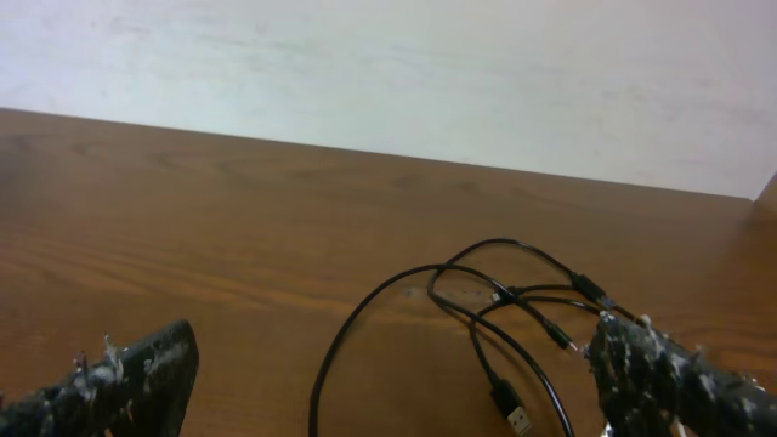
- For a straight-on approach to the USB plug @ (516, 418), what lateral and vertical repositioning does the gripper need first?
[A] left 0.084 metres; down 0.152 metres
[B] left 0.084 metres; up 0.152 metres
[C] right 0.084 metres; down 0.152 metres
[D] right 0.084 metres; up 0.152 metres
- C
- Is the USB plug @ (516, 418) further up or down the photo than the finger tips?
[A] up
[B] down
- B
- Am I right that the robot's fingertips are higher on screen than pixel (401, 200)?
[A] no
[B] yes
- A
